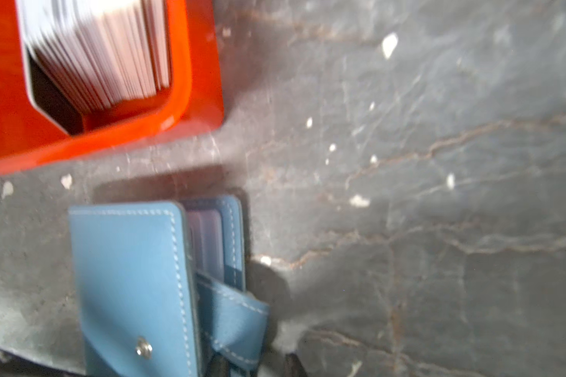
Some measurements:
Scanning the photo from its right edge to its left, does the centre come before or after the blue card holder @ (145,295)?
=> before
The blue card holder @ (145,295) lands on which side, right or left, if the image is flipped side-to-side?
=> right
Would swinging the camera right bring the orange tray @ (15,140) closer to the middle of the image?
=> no
